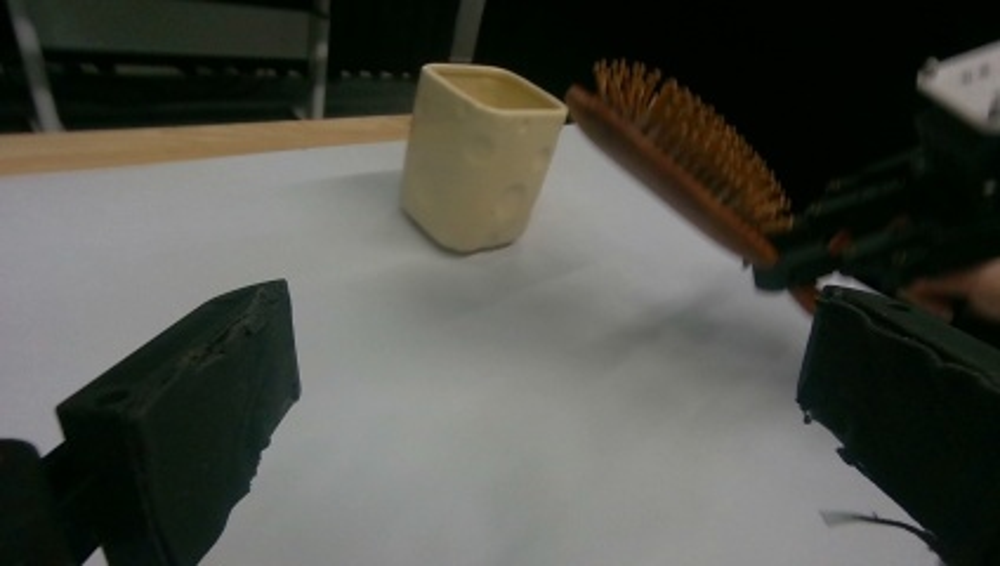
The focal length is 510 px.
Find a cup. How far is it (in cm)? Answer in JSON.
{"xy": [487, 123], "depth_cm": 30.9}
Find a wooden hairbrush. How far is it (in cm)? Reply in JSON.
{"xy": [645, 119], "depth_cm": 24.4}
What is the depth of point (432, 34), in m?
2.392
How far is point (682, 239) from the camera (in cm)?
50.1
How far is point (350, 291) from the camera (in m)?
0.311
